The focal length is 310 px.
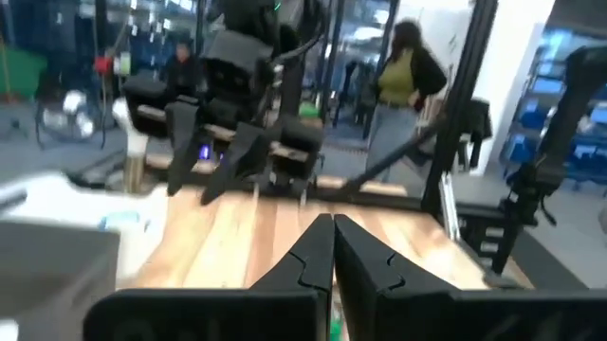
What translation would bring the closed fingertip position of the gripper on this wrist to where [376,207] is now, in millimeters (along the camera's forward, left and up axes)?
(611, -155, -62)

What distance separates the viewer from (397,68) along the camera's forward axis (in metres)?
2.183

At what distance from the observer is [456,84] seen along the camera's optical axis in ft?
2.097

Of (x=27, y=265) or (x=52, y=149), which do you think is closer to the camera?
(x=27, y=265)

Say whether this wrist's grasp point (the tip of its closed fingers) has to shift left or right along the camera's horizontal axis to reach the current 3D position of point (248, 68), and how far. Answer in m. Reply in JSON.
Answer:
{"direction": "left", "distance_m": 0.057}

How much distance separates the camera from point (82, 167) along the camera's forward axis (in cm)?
268.7

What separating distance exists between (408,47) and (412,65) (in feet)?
0.412

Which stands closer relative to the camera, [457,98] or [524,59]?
[457,98]

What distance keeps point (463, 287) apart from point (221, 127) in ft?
1.411

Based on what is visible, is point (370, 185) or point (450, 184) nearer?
point (450, 184)

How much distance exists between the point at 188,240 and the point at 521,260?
245.1cm

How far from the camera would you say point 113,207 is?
0.471 metres

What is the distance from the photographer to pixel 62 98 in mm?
3108

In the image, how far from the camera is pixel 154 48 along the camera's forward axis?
365.9 cm

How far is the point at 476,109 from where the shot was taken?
2.511 m

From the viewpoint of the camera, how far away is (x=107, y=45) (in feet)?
12.054

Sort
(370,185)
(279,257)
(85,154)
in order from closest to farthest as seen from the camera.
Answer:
1. (279,257)
2. (370,185)
3. (85,154)

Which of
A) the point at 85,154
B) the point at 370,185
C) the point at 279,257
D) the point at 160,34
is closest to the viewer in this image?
the point at 279,257

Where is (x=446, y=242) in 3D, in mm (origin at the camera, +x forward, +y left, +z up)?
(610, -281, -137)

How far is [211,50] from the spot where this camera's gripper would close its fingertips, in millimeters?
207

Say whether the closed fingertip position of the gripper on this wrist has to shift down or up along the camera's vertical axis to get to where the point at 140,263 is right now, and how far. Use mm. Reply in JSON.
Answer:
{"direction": "down", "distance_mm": 101}

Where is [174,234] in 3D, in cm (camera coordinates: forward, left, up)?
(49.8, 21.4, -10.0)

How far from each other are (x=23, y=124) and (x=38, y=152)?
772 millimetres

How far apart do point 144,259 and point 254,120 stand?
0.268 metres

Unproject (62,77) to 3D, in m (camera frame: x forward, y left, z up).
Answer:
(3.786, 3.033, 1.200)

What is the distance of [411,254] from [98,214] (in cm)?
52.2

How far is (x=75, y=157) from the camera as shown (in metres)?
2.887
